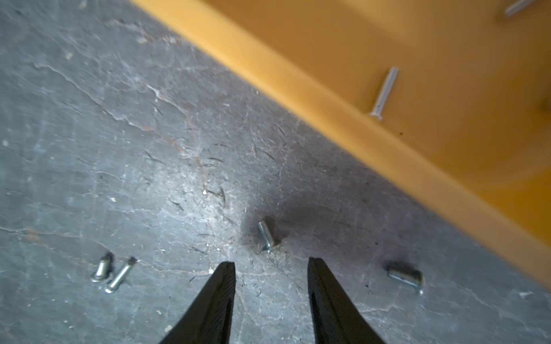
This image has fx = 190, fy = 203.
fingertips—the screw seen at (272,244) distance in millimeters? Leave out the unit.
18

